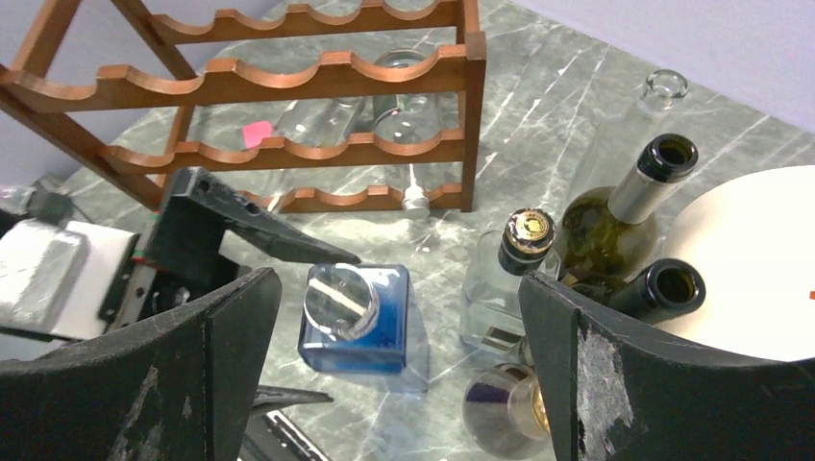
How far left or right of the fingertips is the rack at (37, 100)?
13.0 inches left
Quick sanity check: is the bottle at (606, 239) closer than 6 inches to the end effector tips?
no
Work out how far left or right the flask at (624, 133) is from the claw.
7.1 inches right
